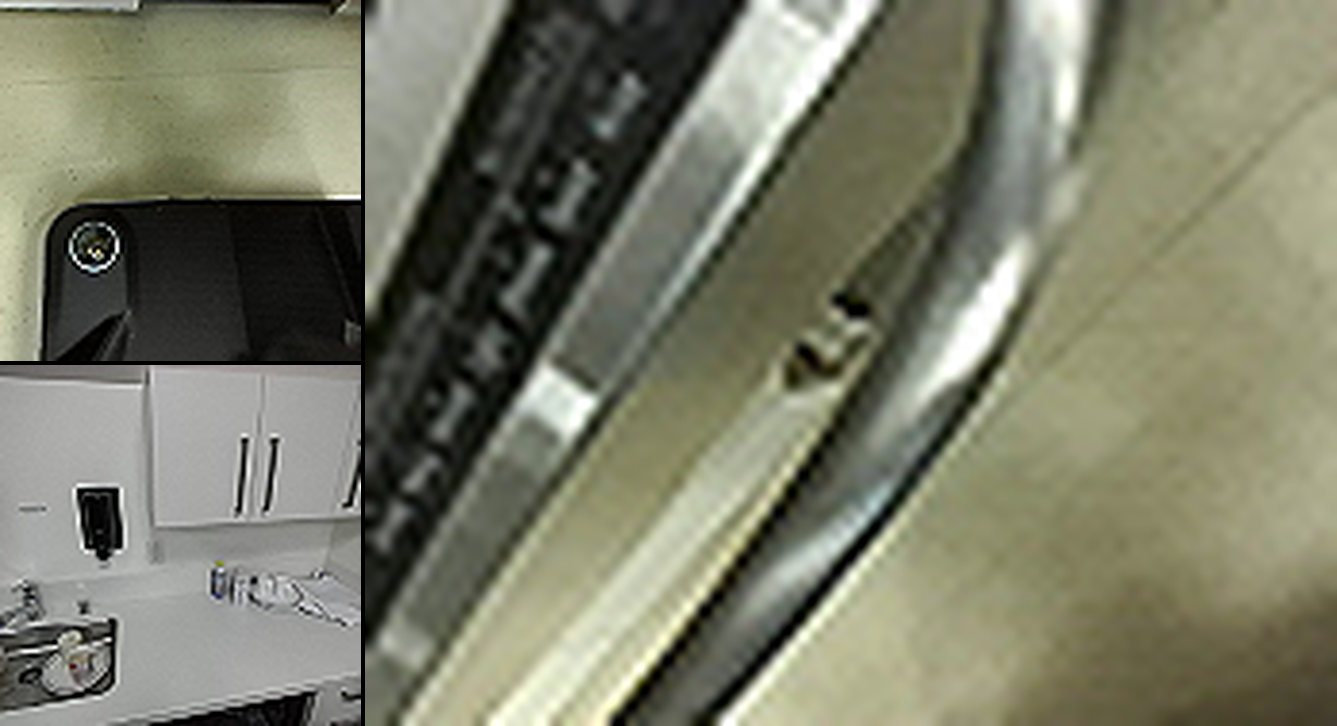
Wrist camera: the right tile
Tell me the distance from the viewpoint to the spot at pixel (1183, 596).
Approximately 94.2 centimeters.
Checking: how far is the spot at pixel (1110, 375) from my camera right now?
The camera is 98.8 centimeters from the spot at pixel (1110, 375).
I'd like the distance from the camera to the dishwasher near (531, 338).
Around 22.5 centimeters.
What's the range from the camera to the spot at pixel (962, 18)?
Looks like 19.8 centimeters.
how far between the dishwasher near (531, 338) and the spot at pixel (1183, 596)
I'd say 82.6 centimeters.
